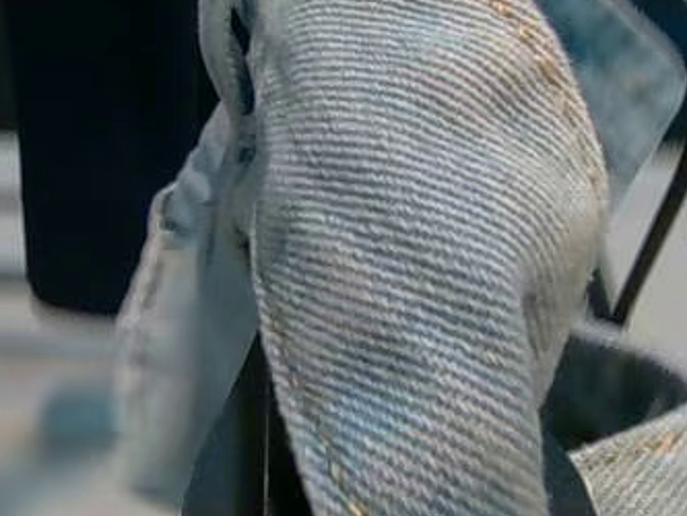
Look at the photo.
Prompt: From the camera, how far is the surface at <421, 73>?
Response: 0.070 m

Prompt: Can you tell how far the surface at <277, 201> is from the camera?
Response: 0.070 m

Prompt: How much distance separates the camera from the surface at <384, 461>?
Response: 0.063 m

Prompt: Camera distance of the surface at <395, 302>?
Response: 0.065 m

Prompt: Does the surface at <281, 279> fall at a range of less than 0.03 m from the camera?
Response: no

